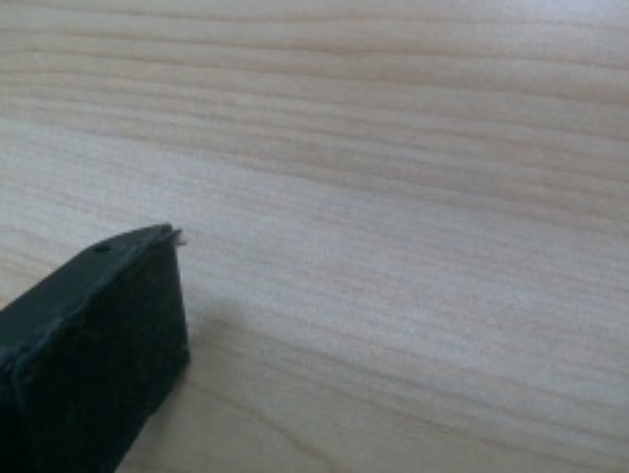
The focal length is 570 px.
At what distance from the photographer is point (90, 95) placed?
0.131 metres

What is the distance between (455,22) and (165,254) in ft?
0.275

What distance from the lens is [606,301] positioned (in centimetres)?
9.3

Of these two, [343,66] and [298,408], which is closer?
[298,408]

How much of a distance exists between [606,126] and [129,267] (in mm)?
92

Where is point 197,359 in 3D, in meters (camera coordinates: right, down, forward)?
(-0.019, 0.021, 0.102)

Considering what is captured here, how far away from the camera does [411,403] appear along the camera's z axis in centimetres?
9.2

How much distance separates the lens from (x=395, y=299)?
0.100m

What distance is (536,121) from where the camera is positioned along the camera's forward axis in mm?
110

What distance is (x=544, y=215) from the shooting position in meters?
0.102

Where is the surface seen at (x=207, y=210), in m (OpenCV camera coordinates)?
(-0.020, -0.005, 0.114)

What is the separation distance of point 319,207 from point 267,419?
0.039 meters

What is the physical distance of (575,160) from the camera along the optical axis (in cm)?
10.5

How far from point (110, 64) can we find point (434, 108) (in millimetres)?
73

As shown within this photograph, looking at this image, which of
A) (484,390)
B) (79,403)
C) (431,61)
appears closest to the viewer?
(79,403)

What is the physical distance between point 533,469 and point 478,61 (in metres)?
0.082

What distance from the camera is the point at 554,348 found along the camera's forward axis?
92mm

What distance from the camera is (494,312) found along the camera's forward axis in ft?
0.315

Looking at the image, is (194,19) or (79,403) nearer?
(79,403)

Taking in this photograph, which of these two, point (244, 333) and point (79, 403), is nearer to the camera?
point (79, 403)

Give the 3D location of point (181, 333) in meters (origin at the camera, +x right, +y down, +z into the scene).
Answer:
(-0.021, 0.015, 0.096)

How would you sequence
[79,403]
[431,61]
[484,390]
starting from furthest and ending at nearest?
[431,61], [484,390], [79,403]

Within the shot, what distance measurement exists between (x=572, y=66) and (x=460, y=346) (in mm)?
66
